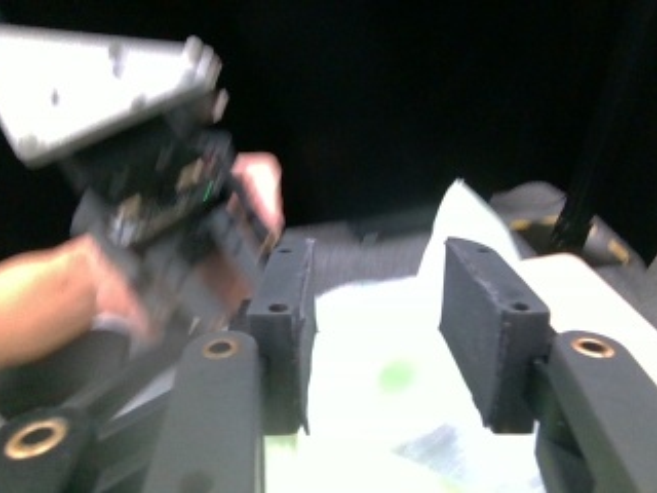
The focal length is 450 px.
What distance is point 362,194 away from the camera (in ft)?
5.192

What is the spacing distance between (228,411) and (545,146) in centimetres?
181.6

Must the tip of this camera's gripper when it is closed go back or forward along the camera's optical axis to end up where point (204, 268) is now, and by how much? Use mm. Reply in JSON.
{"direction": "forward", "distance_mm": 59}

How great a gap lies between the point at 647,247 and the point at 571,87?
0.593 m

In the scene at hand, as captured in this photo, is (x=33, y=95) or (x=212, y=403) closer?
(x=212, y=403)

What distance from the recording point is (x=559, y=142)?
1636 millimetres

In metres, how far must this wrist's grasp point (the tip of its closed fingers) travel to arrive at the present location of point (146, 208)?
0.101

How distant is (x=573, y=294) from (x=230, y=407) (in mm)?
672

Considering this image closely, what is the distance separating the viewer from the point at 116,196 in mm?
158

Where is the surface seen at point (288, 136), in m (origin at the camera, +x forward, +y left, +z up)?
(1.371, 0.121, 0.337)

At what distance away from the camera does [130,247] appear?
0.165 m

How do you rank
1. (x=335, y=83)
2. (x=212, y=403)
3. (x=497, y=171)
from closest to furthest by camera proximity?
1. (x=212, y=403)
2. (x=335, y=83)
3. (x=497, y=171)

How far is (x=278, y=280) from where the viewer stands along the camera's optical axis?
0.303 feet

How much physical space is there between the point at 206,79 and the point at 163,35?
114.9 centimetres

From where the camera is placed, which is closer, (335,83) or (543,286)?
(543,286)

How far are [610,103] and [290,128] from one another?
3.475ft

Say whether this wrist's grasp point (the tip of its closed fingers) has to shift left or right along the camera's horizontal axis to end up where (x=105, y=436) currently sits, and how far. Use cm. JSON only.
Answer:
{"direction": "left", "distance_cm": 4.6}

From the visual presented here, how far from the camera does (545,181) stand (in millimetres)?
1747

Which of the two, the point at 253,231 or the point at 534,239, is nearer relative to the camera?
the point at 253,231

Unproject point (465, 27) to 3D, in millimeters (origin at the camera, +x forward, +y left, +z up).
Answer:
(1291, -402, 643)

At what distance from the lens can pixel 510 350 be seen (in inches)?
2.75

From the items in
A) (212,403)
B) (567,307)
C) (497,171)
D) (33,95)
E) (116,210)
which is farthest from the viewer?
(497,171)

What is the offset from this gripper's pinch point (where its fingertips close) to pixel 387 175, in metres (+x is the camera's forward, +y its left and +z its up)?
(1.444, -0.194, 0.254)

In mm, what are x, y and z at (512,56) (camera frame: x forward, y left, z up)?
(1379, -580, 599)

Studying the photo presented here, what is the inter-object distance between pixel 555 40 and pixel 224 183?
61.01 inches

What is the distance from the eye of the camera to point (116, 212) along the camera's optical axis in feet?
0.554

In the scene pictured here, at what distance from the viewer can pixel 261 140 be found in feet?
4.460
